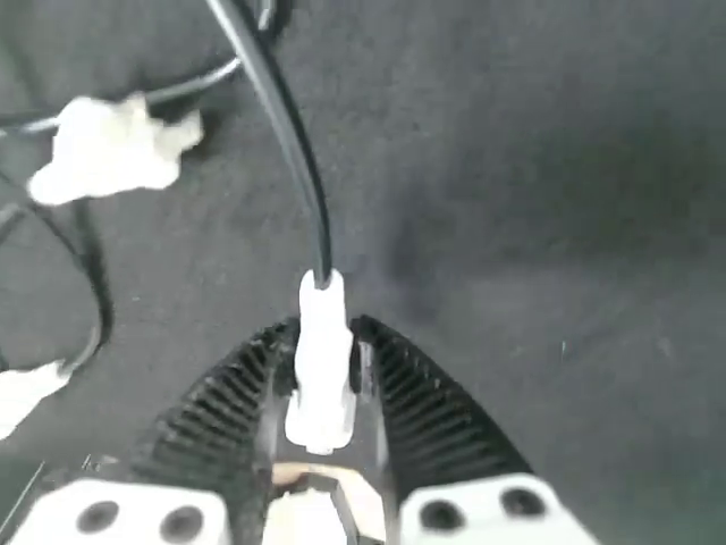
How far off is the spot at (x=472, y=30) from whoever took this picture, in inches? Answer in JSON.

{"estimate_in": 3.8}

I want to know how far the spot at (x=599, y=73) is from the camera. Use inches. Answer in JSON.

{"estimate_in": 3.9}

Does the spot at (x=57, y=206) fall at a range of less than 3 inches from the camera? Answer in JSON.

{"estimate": false}

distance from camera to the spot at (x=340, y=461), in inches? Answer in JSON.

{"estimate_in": 8.2}

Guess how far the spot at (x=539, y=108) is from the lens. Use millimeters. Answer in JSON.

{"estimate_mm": 105}

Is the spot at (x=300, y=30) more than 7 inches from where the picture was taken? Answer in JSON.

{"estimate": false}

